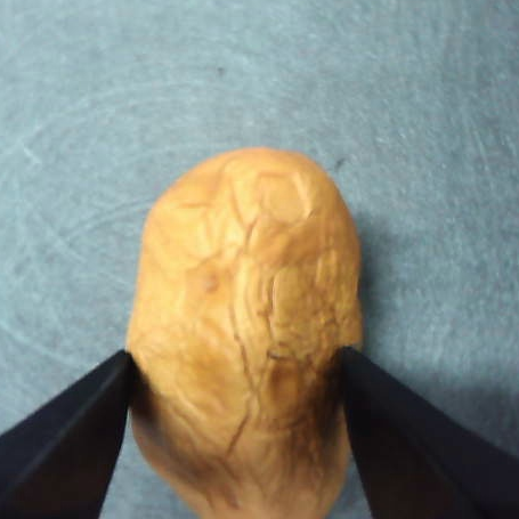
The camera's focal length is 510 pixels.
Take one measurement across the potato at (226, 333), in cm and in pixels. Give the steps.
Actual size: about 5.5 cm
Endpoints: (128, 333), (361, 333)
Size in pixels = 361 - 128 = 233 px
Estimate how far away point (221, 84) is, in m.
0.17
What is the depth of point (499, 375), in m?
0.15
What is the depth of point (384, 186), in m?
0.16
